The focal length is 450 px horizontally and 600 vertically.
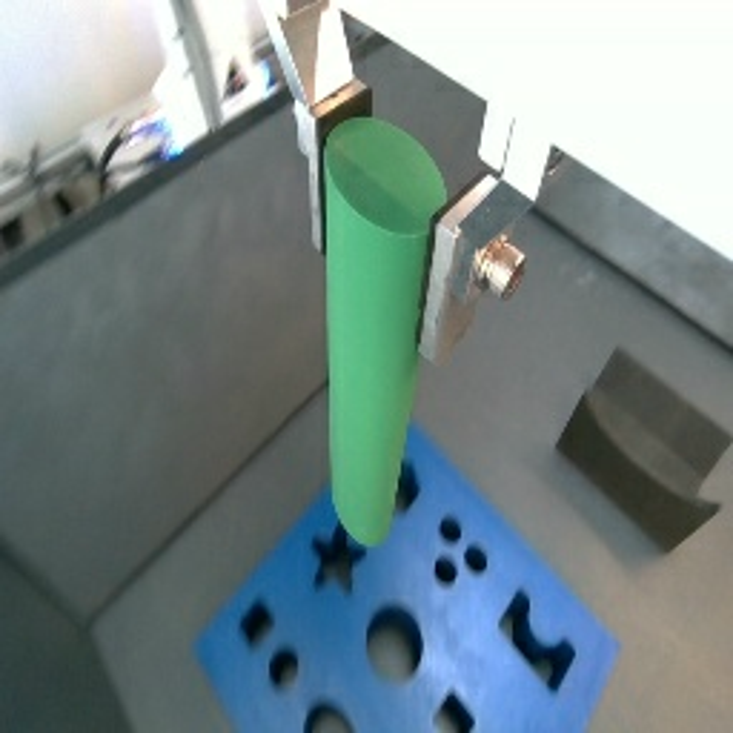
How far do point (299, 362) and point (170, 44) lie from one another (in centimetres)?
34.5

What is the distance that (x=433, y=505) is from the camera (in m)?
0.38

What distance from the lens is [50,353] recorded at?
14.30 inches

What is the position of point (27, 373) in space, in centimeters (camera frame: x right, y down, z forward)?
(-26.5, 0.2, 35.6)

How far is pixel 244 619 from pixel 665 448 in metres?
0.42

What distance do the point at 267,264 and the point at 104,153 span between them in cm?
35.8

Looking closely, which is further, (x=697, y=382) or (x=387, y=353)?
(x=697, y=382)

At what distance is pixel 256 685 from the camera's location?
32.2 centimetres

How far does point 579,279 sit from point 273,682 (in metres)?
0.49

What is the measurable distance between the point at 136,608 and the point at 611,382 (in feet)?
1.64

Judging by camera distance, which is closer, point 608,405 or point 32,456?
point 32,456

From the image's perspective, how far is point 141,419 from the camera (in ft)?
1.32

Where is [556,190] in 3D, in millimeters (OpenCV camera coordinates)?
(271, -183, 606)

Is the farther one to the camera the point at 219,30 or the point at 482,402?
the point at 219,30

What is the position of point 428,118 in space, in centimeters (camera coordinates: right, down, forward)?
(8.7, -23.2, 55.1)

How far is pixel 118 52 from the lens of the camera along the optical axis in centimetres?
74.6

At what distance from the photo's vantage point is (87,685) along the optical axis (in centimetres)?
34.4

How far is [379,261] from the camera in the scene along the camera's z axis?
12.0 centimetres

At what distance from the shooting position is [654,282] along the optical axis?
0.55 meters

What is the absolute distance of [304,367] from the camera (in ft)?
1.58

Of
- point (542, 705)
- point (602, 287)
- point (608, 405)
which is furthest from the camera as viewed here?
point (602, 287)

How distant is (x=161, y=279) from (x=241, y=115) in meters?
0.14

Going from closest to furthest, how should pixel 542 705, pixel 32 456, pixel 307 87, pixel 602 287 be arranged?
pixel 307 87 < pixel 542 705 < pixel 32 456 < pixel 602 287
